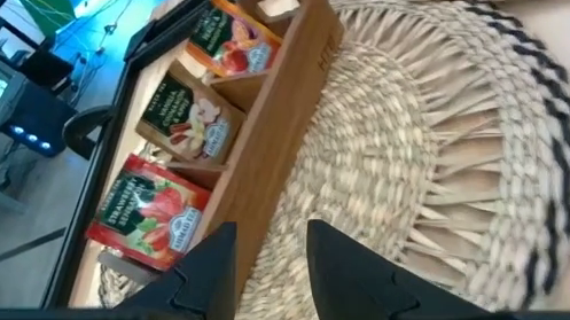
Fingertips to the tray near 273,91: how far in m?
~0.158 m
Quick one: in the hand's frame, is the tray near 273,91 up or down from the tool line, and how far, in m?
up by 0.023 m
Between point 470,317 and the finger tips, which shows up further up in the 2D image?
the finger tips
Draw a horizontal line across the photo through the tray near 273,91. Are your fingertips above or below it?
below
